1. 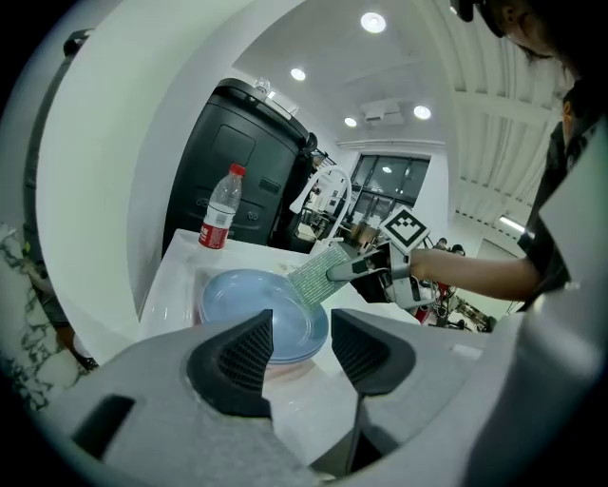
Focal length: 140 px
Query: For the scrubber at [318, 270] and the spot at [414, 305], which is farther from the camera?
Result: The scrubber at [318, 270].
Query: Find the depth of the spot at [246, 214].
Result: 0.64 metres.
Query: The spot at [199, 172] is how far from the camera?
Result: 0.44 metres.
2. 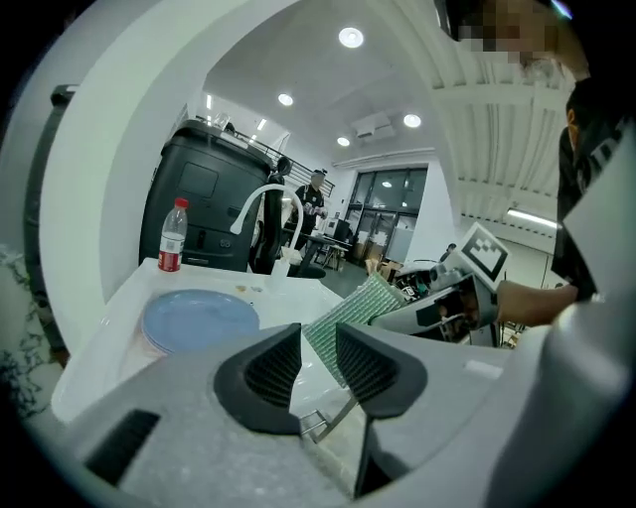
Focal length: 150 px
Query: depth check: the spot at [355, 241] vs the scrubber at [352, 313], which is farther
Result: The spot at [355, 241].
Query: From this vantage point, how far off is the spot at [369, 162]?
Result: 5.87 metres.
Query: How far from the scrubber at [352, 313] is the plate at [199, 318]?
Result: 0.35 metres.
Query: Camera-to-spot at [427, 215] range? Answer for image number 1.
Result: 3.69 metres.
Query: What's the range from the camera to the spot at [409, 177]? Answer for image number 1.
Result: 4.59 metres.
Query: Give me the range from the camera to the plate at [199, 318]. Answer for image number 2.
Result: 0.29 metres.
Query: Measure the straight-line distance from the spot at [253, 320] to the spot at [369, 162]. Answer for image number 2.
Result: 7.29 metres.
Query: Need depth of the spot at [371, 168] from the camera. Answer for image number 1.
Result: 5.85 metres.
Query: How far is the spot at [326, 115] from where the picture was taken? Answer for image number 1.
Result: 5.14 metres.
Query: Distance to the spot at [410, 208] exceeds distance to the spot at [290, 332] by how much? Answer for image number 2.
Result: 4.77 metres.
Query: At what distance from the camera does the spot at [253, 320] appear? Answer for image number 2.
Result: 0.32 metres.
